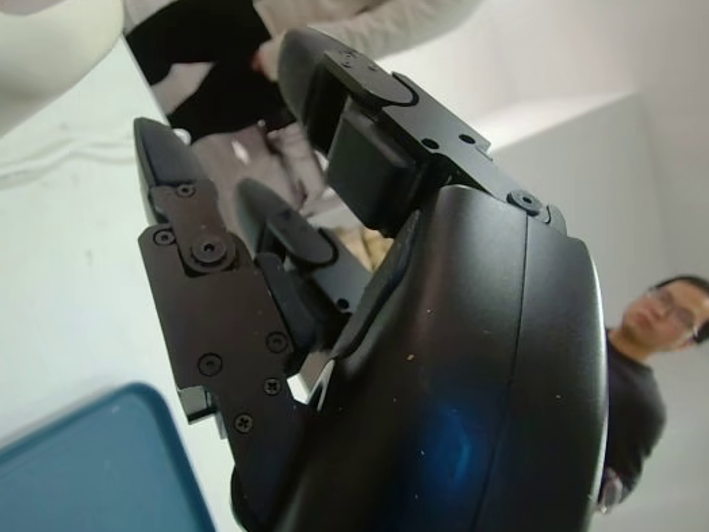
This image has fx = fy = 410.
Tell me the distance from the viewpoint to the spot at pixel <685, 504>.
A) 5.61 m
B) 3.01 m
B
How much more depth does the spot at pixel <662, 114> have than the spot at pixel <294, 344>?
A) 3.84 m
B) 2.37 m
B
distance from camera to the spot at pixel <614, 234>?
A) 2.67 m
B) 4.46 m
A
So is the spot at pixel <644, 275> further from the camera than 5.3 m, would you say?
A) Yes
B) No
B
